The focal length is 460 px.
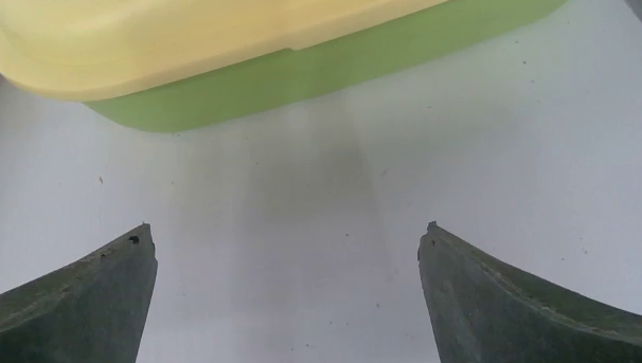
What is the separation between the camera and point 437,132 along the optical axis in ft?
0.830

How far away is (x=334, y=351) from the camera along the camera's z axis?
20.2 centimetres

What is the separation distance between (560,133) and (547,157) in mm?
17

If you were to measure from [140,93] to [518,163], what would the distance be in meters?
0.191

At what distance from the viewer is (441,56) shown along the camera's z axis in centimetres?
26.4

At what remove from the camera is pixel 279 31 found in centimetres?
18.1

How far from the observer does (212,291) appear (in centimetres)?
21.8

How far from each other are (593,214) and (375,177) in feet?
0.347

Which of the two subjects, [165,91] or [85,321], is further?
[165,91]

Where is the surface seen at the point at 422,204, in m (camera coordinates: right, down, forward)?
(0.051, 0.012, 0.234)

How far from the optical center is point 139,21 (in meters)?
0.171

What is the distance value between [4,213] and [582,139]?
31.5cm

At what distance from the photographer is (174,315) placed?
0.212m

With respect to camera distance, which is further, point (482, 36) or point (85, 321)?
point (482, 36)

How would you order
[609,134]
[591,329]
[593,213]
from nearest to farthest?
1. [591,329]
2. [593,213]
3. [609,134]

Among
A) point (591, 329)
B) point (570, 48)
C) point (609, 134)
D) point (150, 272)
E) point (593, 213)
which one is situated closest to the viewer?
point (591, 329)

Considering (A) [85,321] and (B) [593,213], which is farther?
(B) [593,213]

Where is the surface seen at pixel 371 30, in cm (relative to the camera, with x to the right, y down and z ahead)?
(2.2, -6.7, 20.5)

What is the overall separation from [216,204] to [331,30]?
0.108 m

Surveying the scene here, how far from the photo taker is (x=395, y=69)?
10.19 inches

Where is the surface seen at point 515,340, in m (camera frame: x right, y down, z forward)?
(0.037, 0.030, 0.088)

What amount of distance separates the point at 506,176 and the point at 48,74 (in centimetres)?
21.8

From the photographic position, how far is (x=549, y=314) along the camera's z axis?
0.082m
